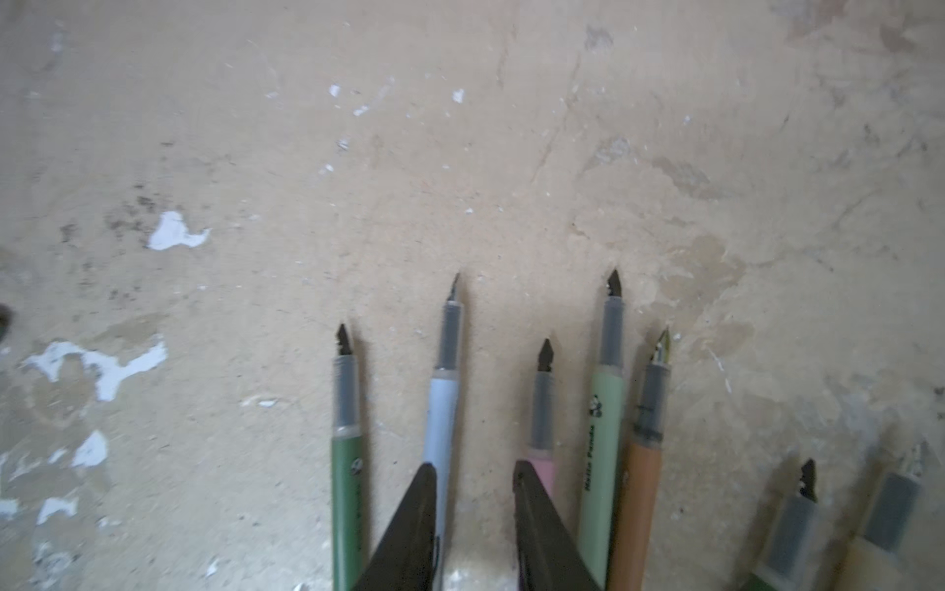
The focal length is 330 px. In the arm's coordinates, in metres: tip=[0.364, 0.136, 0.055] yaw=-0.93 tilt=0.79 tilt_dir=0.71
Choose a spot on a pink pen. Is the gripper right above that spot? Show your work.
Pink pen: pixel (547, 463)
Spot straight below the gripper: (474, 462)
Offset right in the picture ~ 0.029 m
Offset up in the picture ~ 0.000 m
Picture right, in the arm's axes = (cos(yaw), sin(yaw)) = (cos(-0.93), sin(-0.93)) = (0.598, -0.802)
Picture up, in the arm's axes = (-sin(yaw), cos(yaw)) = (0.802, 0.598)
Move = offset right * picture right + offset up * picture up = 0.029 * (0.598, -0.802) + 0.000 * (0.802, 0.598) = (0.017, -0.023) m
Target = tip + move = (0.364, 0.136) + (0.017, -0.023) = (0.381, 0.113) m
Distance to move = sqrt(0.017**2 + (-0.023)**2) = 0.029 m
Lined up (within 0.02 m)? 0.029 >= 0.02, so no
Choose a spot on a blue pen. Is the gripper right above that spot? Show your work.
Blue pen: pixel (442, 425)
Spot straight below the gripper: (474, 462)
Offset right in the picture ~ -0.012 m
Offset up in the picture ~ 0.013 m
Picture right, in the arm's axes = (cos(yaw), sin(yaw)) = (cos(-0.93), sin(-0.93)) = (0.598, -0.802)
Picture up, in the arm's axes = (-sin(yaw), cos(yaw)) = (0.802, 0.598)
Move = offset right * picture right + offset up * picture up = -0.012 * (0.598, -0.802) + 0.013 * (0.802, 0.598) = (0.003, 0.017) m
Target = tip + move = (0.364, 0.136) + (0.003, 0.017) = (0.367, 0.153) m
Distance to move = sqrt(0.003**2 + 0.017**2) = 0.017 m
Lined up (within 0.02 m)? 0.017 < 0.02, so yes
